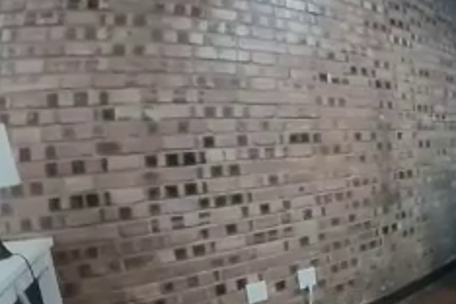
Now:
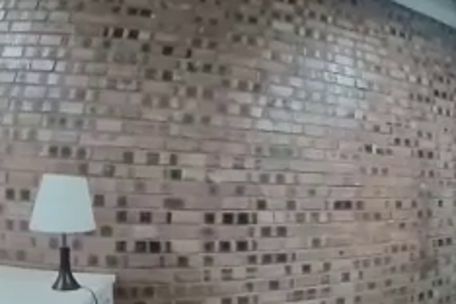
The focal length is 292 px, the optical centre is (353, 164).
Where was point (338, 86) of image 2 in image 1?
[287, 10]
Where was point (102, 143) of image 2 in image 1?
[23, 87]
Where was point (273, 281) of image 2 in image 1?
[230, 225]
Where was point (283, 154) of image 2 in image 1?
[229, 85]
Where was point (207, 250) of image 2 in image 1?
[152, 197]
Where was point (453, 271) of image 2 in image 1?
[415, 204]
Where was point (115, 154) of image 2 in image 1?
[38, 99]
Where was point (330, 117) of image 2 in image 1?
[280, 44]
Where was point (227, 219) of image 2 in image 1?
[171, 160]
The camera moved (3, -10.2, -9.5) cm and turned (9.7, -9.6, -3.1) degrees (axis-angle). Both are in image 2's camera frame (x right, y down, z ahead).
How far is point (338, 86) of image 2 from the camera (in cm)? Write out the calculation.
Match in image 1: (287, 10)
Lens distortion: too large to triangulate
Depth: about 153.6 cm
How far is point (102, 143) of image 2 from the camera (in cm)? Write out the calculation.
Match in image 1: (23, 87)
Lens distortion: too large to triangulate
Depth: about 97.6 cm
